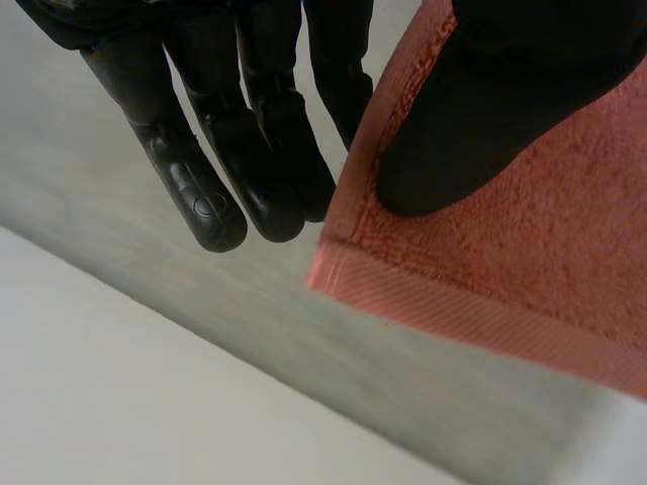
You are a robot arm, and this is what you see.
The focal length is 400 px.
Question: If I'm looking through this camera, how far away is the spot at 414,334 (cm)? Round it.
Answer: The camera is 58 cm from the spot at 414,334.

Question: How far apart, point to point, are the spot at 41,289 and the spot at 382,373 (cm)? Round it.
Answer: The distance is about 53 cm.

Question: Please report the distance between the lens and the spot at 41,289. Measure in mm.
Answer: The depth is 598 mm.

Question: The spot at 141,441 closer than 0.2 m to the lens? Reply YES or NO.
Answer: NO

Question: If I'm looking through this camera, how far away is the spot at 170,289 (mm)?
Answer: About 613 mm.

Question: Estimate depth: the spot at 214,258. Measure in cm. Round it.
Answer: Roughly 60 cm from the viewpoint.

